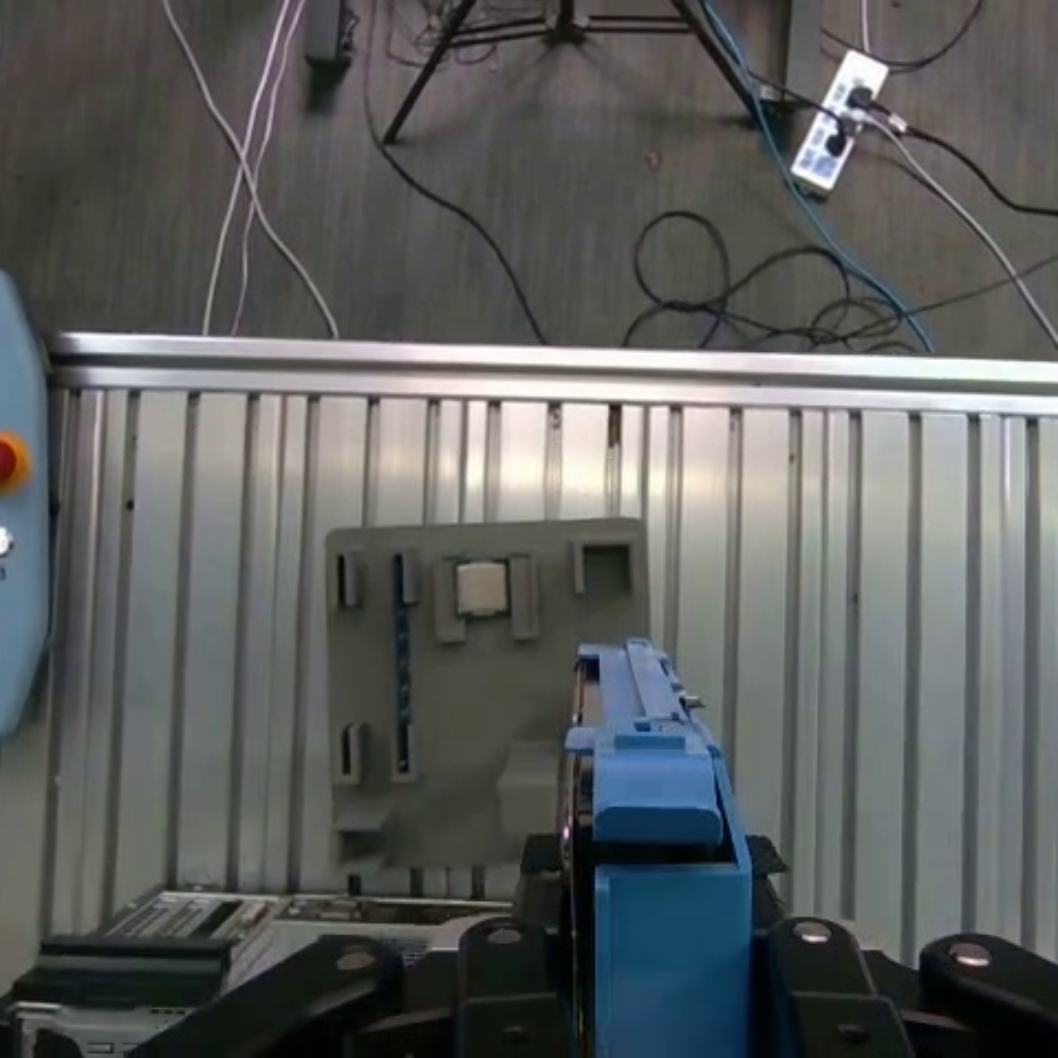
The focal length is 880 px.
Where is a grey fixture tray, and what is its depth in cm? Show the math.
Pixel: (437, 728)
Edge pixels: (487, 525), (487, 865)
Apparent size = 865 - 525 = 340 px
Actual size ≈ 21.6 cm
Depth = focal length * actual size / apparent size = 880 * 21.6 / 340 = 55.9 cm
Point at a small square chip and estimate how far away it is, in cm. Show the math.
Pixel: (483, 589)
Edge pixels: (481, 560), (481, 616)
Apparent size = 616 - 560 = 56 px
Actual size ≈ 3.5 cm
Depth = focal length * actual size / apparent size = 880 * 3.5 / 56 = 55.0 cm
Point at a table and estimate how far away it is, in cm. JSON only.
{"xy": [944, 660], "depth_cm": 57.3}
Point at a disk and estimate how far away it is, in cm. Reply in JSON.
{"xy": [646, 799], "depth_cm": 12.2}
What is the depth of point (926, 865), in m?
0.567
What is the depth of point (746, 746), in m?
0.569
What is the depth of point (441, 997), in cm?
10.5
